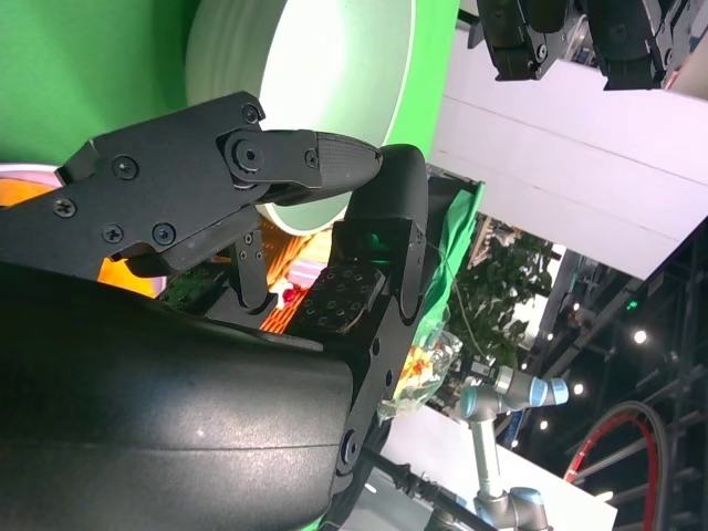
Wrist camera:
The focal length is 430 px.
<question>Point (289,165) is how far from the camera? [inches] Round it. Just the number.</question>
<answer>5</answer>
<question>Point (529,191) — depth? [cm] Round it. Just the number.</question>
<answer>263</answer>
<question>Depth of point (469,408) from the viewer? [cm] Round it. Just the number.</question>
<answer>158</answer>
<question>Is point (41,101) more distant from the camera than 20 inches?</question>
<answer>Nope.</answer>
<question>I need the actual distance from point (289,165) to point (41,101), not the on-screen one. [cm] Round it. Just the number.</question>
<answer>15</answer>
